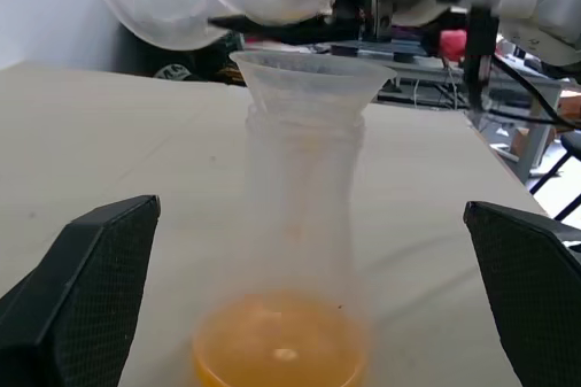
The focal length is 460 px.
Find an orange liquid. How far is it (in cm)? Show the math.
Location: (279, 355)
Edge pixels: (194, 355), (364, 355)
Span in the image = 364 - 194 = 170 px
Actual span ≈ 8.5 cm
Depth = focal length · actual span / span in the image = 460 · 8.5 / 170 = 23.0 cm
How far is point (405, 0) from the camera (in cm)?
20.7
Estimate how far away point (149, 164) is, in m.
0.435
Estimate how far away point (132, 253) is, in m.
0.083
